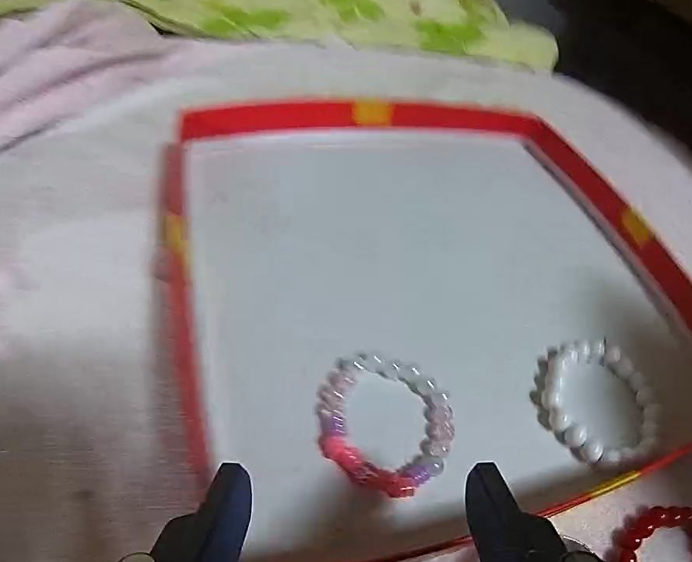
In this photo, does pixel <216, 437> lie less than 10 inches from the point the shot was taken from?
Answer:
Yes.
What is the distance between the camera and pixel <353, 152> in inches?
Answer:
Approx. 11.8 inches.
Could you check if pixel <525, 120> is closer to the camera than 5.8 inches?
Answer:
No.
